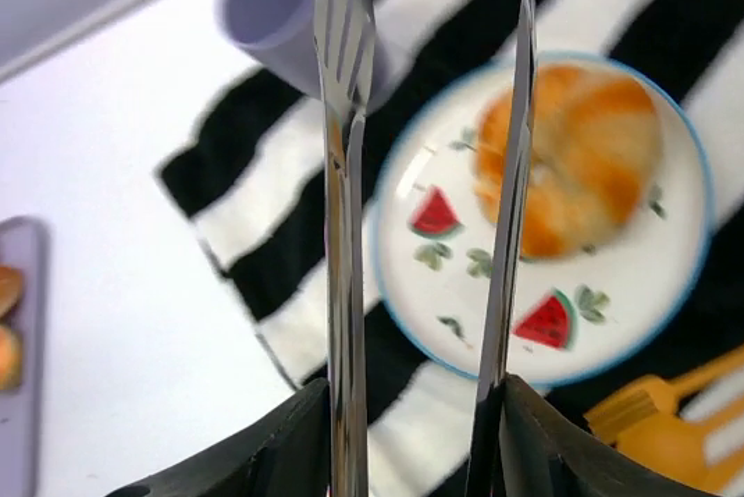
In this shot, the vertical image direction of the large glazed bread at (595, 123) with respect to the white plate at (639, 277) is up.
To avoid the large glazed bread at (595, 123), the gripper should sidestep left.
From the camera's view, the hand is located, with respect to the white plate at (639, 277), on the left.
